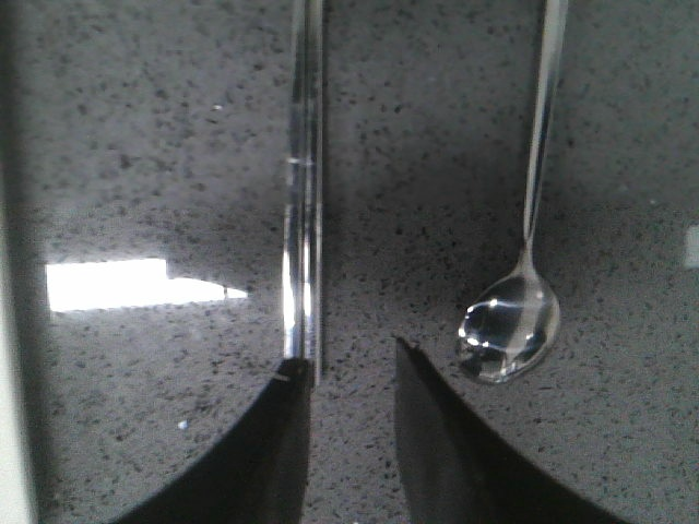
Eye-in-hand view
Input: i need the depth for the spot at pixel (173, 309)
Use cm.
Output: approx. 18.3 cm
Input: Tell me how far it is between the spot at pixel (412, 346) and the spot at pixel (627, 133). Use cm.
Output: approx. 10.7 cm
Input: Measure the spot at pixel (579, 237) to the spot at pixel (489, 412), straight line. Use cm.
Output: approx. 7.3 cm
Input: depth of the spot at pixel (579, 237)
Use cm.
Output: approx. 19.5 cm
Input: Estimate the real-world distance between the spot at pixel (173, 309) and the spot at pixel (147, 66). Use cm.
Output: approx. 7.9 cm
Input: Can you tell me which is farther away, the spot at pixel (147, 66) or the spot at pixel (489, 412)?
Output: the spot at pixel (489, 412)
Input: In this picture, how far from the camera is the spot at pixel (263, 356)? Use cm.
Output: approx. 19.0 cm
Input: What's the depth of the spot at pixel (627, 133) in this frame? Use cm.
Output: approx. 19.1 cm
